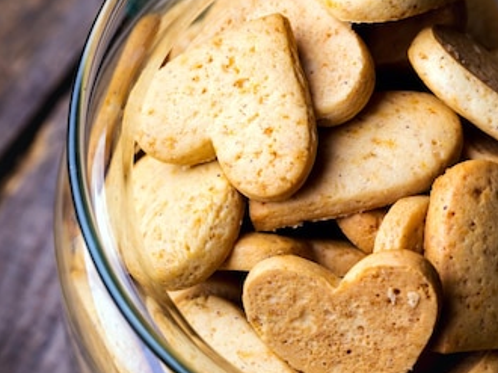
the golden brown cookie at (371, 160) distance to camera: 15.9 inches
